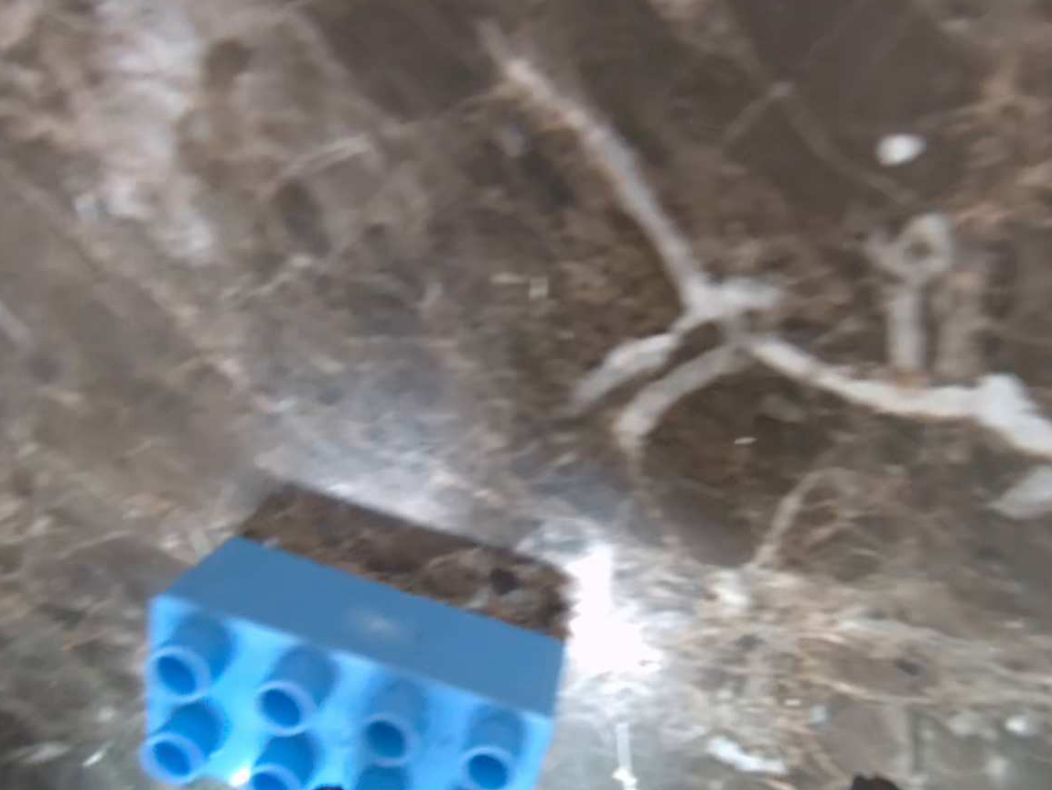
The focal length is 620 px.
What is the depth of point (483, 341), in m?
0.096
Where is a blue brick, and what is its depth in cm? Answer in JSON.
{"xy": [315, 676], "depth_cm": 9.4}
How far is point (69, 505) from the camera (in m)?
0.111
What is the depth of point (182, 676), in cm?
9.7
